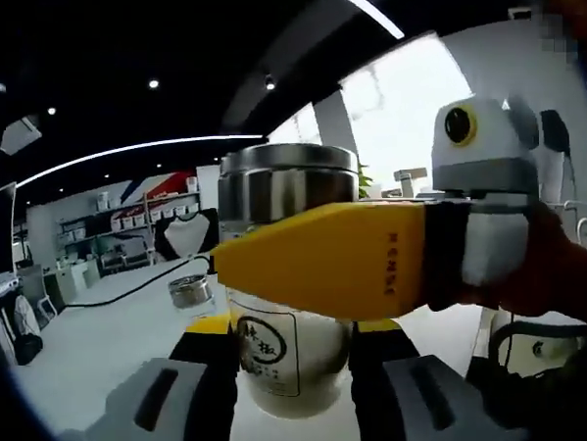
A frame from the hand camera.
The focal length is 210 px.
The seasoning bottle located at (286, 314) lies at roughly 0.06m from the camera.
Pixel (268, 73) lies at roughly 2.32m from the camera.
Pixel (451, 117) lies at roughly 0.09m from the camera.
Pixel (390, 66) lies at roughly 1.82m from the camera.
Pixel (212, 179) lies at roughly 5.04m from the camera.
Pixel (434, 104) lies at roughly 1.57m from the camera.
